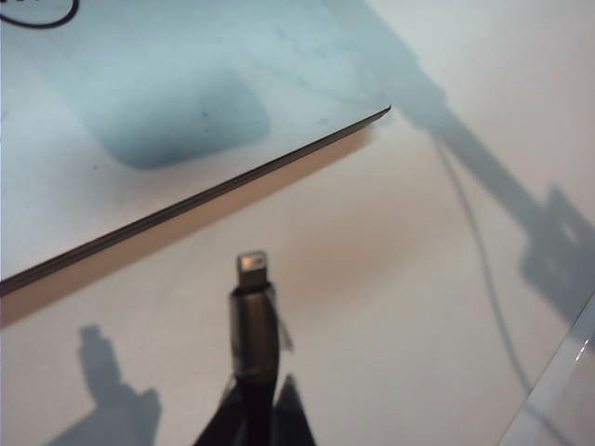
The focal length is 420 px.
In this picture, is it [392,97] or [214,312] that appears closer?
[214,312]

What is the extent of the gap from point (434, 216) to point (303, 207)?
9.7 centimetres

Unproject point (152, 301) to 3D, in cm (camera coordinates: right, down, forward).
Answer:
(-6.4, 3.2, 17.7)

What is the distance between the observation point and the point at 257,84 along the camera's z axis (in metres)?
0.223

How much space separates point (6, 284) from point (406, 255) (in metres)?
0.195

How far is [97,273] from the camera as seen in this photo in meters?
0.172

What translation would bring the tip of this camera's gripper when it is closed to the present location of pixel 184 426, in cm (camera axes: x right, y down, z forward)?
(-3.8, 4.1, 7.1)

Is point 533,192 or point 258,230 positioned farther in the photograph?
point 533,192

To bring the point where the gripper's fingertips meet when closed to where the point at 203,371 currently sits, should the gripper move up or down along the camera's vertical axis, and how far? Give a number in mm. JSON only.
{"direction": "down", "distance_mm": 23}

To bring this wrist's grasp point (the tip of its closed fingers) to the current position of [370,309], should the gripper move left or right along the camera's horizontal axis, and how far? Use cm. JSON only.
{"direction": "right", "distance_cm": 4.4}

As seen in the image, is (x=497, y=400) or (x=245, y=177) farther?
(x=497, y=400)

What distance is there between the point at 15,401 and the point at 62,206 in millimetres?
70

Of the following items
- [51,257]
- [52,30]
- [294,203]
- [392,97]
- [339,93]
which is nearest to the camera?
[51,257]

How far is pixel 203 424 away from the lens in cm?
16.9

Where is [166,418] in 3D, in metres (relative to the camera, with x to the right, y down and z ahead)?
(-0.054, 0.075, 0.164)

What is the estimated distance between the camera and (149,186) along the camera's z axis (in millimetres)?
176

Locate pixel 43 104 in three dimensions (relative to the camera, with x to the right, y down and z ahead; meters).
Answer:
(-0.104, -0.047, 0.167)

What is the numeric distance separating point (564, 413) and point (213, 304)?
0.771 feet

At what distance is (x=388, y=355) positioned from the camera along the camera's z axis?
22.1 centimetres

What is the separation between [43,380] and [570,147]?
0.436 meters

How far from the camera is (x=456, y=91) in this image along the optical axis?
0.340 m

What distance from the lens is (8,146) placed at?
156 mm

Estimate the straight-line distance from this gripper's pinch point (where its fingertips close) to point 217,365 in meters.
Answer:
0.092

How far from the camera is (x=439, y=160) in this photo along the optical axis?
11.77 inches

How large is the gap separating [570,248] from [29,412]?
0.361m

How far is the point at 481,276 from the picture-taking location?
0.906 ft

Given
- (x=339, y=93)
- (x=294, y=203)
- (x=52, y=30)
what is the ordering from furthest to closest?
1. (x=339, y=93)
2. (x=294, y=203)
3. (x=52, y=30)
